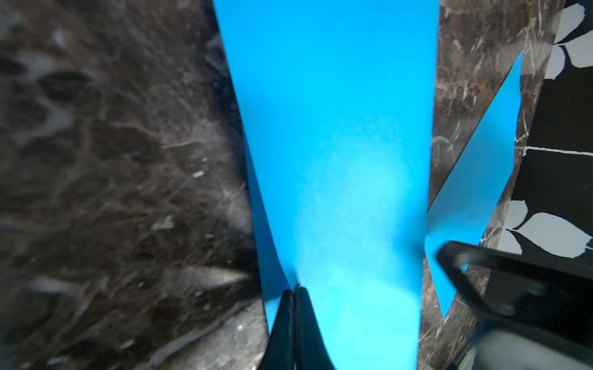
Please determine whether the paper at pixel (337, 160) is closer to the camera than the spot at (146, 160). No.
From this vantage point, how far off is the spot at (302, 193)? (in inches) 3.6in.
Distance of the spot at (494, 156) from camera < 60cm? Yes.
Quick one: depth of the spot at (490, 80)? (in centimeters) 23.3cm.
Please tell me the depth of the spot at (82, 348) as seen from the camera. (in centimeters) 6.2cm.
